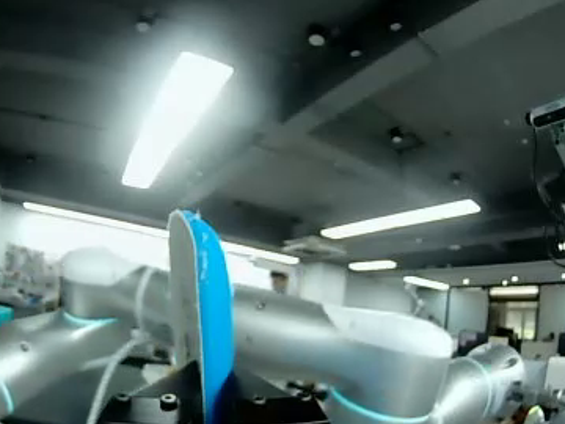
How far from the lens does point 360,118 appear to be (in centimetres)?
297.8

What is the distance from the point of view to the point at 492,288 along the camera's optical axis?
530.8cm

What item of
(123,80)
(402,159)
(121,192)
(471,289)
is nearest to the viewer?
(123,80)

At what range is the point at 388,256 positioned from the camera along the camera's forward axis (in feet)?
19.486

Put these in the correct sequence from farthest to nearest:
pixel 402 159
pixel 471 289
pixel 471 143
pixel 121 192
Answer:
pixel 471 289 → pixel 121 192 → pixel 402 159 → pixel 471 143

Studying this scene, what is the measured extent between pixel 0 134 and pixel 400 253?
692.1 cm

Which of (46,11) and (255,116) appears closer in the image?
(46,11)

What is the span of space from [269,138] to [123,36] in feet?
5.000

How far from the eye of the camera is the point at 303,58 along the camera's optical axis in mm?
2379

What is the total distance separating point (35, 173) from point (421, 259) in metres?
6.842

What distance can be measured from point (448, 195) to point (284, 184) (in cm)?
214.7

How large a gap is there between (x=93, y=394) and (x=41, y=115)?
3.323m

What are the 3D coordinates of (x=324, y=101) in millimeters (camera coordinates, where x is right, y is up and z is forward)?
(319, 786, 2278)

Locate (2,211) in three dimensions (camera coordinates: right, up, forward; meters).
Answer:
(-4.511, 0.147, 4.010)

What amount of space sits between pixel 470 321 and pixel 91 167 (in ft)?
22.638

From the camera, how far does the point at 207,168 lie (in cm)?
383.1

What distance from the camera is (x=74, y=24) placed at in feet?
6.389

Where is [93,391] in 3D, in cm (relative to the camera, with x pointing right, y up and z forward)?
(-92.9, -91.2, 130.0)

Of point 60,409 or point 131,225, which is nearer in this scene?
point 60,409

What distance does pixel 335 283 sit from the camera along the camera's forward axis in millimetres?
5655

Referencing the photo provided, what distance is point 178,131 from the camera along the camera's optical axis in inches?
99.18

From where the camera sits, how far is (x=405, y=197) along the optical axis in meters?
3.961

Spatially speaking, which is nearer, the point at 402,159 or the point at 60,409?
the point at 60,409
